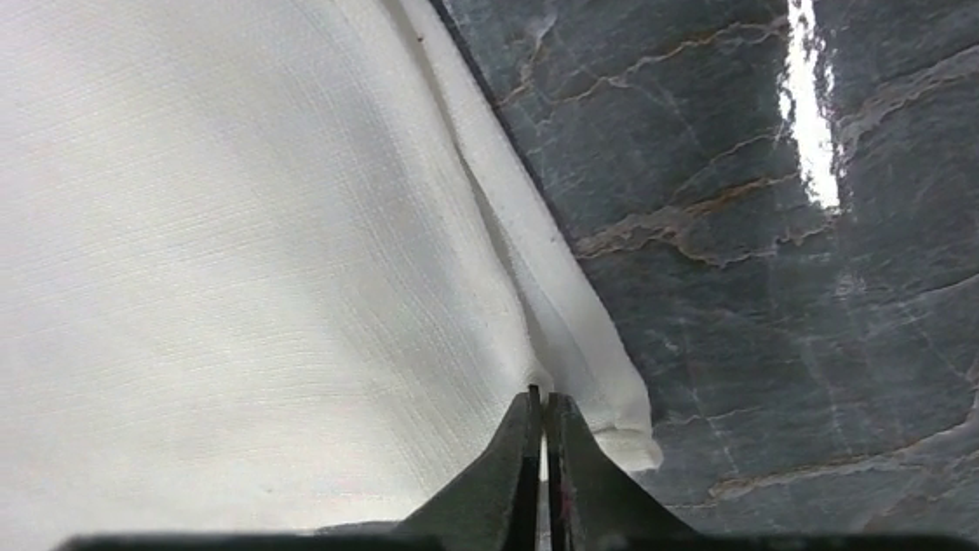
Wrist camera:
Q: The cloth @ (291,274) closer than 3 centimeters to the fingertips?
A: No.
